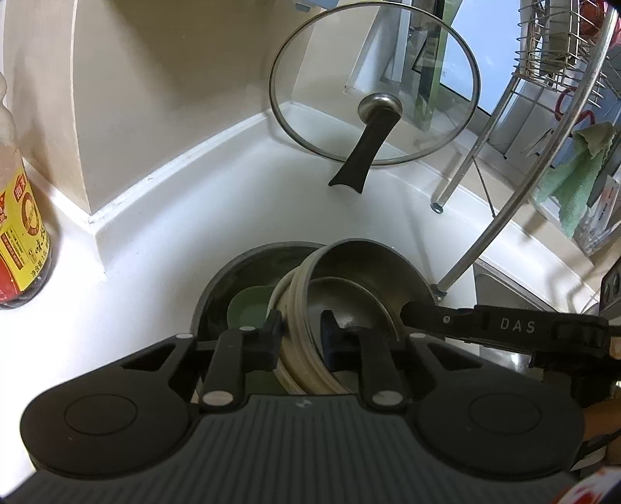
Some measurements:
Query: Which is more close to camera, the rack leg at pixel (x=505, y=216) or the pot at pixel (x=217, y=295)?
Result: the pot
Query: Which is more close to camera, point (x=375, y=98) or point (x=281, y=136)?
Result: point (x=375, y=98)
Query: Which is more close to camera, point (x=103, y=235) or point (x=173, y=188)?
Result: point (x=103, y=235)
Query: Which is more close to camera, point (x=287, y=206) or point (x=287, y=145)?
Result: point (x=287, y=206)
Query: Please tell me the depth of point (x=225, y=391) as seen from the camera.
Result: 6.3 cm
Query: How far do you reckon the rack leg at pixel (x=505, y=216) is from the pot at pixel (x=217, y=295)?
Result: 30.1 cm
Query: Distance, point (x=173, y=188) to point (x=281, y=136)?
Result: 28.5 cm
